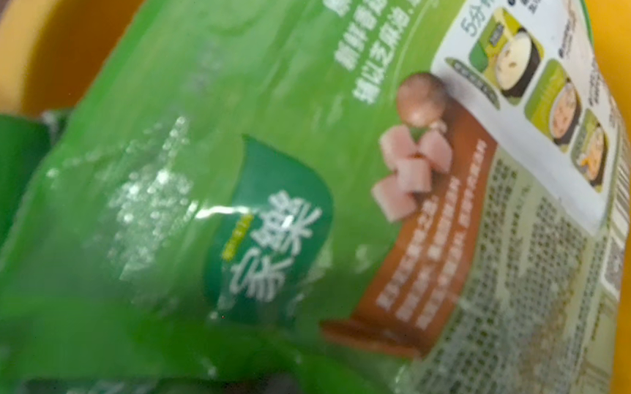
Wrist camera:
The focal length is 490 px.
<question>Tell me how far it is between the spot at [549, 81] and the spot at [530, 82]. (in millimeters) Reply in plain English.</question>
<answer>The Euclidean distance from the spot at [549, 81] to the spot at [530, 82] measures 7 mm.</answer>
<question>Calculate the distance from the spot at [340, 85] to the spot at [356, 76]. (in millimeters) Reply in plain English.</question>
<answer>The estimated distance from the spot at [356, 76] to the spot at [340, 85] is 3 mm.</answer>
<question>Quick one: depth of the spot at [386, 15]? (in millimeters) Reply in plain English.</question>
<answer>From the viewpoint of this photo, the spot at [386, 15] is 91 mm away.</answer>
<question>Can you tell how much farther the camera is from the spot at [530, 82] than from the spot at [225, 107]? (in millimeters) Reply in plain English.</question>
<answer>The spot at [530, 82] is farther from the camera than the spot at [225, 107] by 22 mm.</answer>
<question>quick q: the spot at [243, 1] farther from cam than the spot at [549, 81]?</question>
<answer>No.</answer>
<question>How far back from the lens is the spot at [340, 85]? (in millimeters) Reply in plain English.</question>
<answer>The camera sees the spot at [340, 85] at a depth of 88 mm.</answer>
